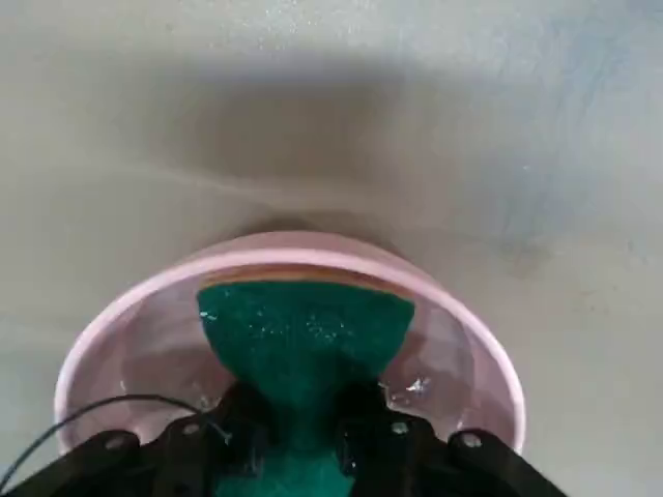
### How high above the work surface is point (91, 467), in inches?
3.0 in

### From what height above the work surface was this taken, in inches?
5.3 in

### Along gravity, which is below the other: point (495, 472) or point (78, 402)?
point (78, 402)

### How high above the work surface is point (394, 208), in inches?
0.0 in

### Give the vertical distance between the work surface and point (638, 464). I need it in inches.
0.0 in

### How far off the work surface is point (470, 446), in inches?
2.7 in

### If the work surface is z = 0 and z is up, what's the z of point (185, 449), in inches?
2.8 in

